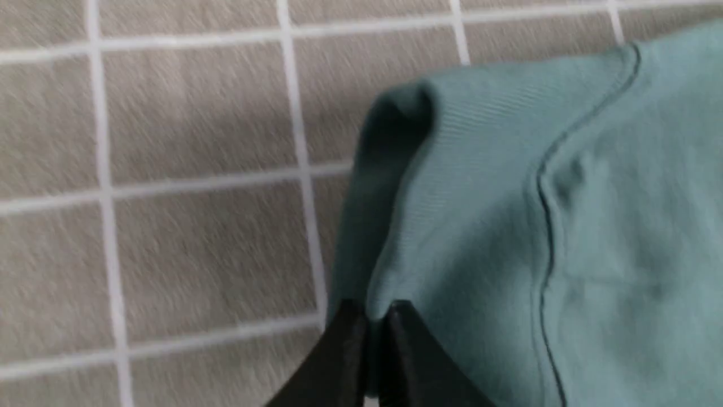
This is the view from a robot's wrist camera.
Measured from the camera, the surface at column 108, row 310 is 12 cm away.
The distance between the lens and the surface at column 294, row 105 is 14 cm.
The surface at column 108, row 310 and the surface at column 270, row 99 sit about 7 cm from each other.
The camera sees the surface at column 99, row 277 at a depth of 13 cm.
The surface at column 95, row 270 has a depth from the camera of 13 cm.
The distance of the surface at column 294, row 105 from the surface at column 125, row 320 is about 7 cm.
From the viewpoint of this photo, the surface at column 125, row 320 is 13 cm away.
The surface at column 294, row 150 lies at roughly 14 cm from the camera.
